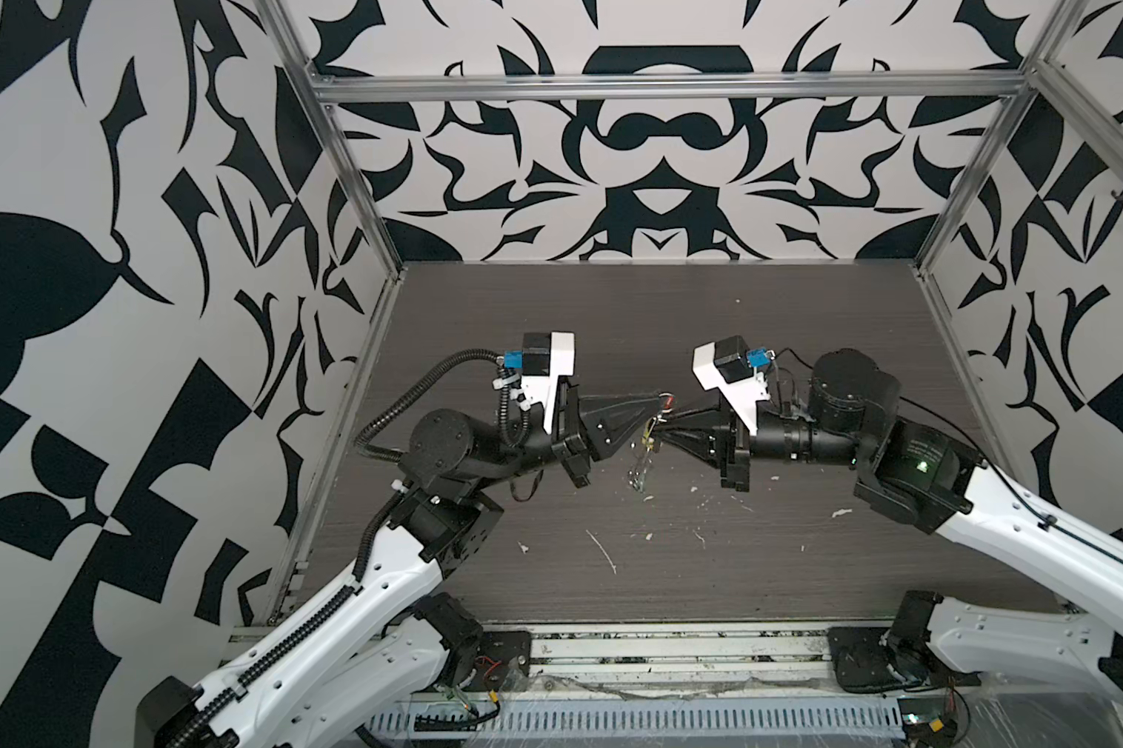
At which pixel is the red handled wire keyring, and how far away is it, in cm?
(681, 498), 89.7 cm
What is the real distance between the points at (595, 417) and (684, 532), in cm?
42.6
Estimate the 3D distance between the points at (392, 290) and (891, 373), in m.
1.10
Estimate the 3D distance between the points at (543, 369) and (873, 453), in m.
0.29
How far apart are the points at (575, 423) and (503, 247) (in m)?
0.80
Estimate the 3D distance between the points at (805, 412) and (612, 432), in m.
0.19
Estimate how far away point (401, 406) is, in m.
0.42
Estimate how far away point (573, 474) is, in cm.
51.9
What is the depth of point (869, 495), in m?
0.49
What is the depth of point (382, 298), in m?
1.24
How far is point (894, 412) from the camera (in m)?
0.48
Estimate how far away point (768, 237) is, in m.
1.23
